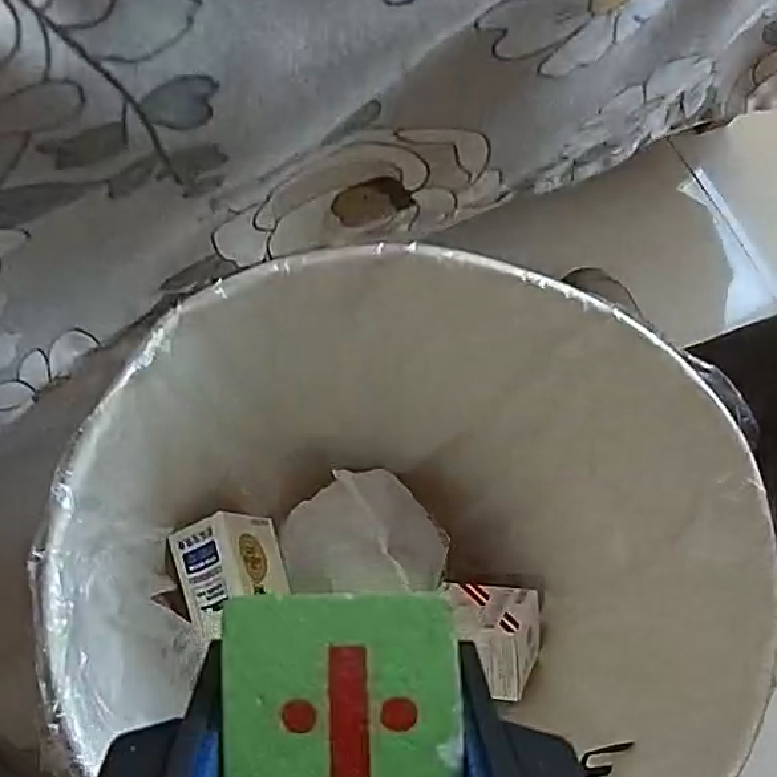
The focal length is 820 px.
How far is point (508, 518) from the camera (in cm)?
42.2
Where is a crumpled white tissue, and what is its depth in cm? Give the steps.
Pixel: (361, 523)
Endpoints: (279, 531), (440, 531)
Size in pixels = 440 − 279 = 161 px
True size ≈ 8.8 cm
Distance from the camera = focal length × true size / size in pixels = 820 × 8.8 / 161 = 44.8 cm
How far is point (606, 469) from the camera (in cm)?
34.2
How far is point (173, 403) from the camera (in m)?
0.28
